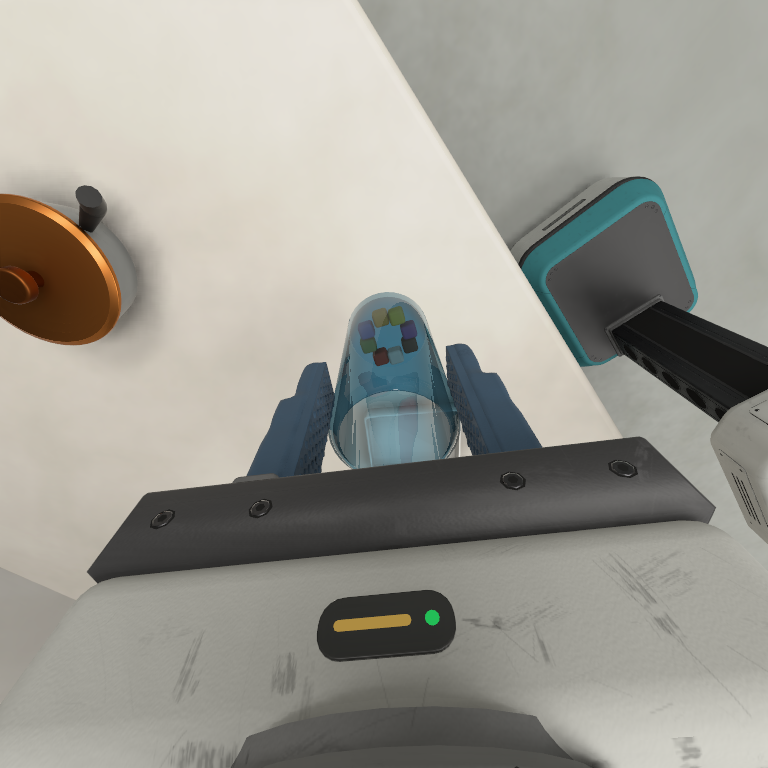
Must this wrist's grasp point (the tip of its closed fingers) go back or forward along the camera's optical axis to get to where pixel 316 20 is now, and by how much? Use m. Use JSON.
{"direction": "forward", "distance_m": 0.198}

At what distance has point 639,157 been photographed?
3.770 ft

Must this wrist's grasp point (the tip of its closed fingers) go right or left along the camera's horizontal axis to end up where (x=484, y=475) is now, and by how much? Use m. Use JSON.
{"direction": "right", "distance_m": 0.018}

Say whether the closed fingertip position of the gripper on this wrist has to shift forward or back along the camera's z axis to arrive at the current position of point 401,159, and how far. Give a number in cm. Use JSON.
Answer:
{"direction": "forward", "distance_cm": 26.0}

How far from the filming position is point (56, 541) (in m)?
0.764

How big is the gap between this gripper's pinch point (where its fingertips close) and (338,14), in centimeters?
42.1

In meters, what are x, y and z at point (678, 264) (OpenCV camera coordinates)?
(0.875, -0.355, 1.056)

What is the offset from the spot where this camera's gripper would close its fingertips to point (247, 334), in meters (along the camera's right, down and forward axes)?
(-0.206, -0.069, 0.368)

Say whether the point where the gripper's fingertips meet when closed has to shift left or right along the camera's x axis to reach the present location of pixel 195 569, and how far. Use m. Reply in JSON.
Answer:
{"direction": "left", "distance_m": 0.036}

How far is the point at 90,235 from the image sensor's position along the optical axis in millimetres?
407

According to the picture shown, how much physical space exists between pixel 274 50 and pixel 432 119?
0.894 m

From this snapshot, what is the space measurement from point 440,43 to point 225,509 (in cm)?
137.2

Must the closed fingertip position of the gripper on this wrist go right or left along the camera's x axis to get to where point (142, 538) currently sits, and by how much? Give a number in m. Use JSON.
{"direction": "left", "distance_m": 0.049}

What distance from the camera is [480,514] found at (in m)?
0.063

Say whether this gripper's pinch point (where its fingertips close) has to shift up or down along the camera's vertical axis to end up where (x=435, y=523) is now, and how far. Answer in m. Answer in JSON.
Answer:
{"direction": "down", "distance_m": 0.030}

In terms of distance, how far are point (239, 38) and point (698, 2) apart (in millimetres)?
1359

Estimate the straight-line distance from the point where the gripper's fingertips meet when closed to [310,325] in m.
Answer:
0.388

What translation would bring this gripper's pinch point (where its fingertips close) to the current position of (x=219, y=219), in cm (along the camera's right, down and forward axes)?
(-21.2, -20.5, 28.9)

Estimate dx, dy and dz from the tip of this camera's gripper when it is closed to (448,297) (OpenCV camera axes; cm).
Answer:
(9.0, -11.8, 34.4)

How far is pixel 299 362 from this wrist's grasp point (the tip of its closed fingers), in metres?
0.416
